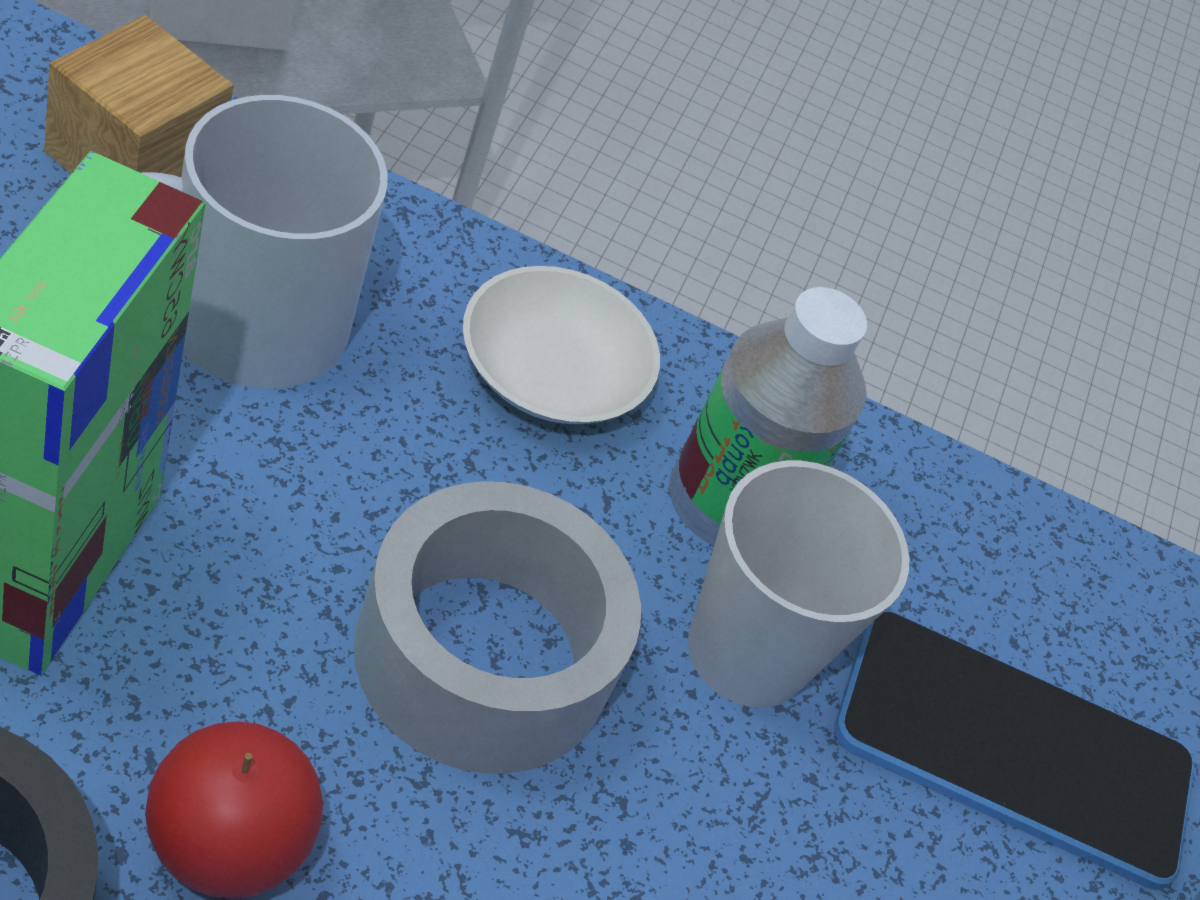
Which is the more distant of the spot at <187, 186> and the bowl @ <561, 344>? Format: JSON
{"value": "bowl @ <561, 344>"}
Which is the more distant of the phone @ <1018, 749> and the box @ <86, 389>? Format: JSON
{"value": "phone"}
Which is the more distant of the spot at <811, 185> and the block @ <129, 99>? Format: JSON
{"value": "spot at <811, 185>"}
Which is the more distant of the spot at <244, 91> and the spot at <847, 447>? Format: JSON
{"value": "spot at <244, 91>"}
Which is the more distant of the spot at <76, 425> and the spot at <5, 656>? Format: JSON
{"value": "spot at <5, 656>"}
